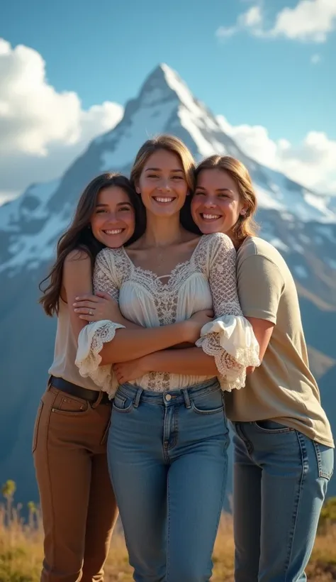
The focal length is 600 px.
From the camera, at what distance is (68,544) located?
358 centimetres

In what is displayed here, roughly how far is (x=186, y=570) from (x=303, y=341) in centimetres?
138

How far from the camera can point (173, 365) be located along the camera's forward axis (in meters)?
3.10

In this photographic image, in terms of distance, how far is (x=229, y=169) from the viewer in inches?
139

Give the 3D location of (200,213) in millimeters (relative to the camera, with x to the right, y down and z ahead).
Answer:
(196, -457, 3592)

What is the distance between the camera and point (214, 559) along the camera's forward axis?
214 inches

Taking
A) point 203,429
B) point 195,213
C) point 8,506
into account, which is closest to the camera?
point 203,429

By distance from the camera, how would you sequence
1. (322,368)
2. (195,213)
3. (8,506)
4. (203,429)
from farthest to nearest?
(322,368) > (8,506) > (195,213) > (203,429)

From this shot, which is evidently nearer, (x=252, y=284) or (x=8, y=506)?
(x=252, y=284)

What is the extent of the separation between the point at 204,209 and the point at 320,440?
1.44 meters

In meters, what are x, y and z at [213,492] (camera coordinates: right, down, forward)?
(0.22, 0.98, 2.94)

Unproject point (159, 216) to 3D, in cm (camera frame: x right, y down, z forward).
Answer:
(-5, -44, 353)

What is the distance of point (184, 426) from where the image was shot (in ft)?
9.98

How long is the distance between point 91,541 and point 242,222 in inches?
87.4

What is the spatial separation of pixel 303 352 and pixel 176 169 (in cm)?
128

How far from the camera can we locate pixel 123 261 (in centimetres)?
354

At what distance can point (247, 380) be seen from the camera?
329 cm

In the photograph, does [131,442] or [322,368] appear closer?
[131,442]

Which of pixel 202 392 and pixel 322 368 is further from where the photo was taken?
pixel 322 368

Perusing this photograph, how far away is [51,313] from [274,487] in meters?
1.72

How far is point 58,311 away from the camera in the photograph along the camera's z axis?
151 inches

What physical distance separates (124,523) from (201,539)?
484 millimetres

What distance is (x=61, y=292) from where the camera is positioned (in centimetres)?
373
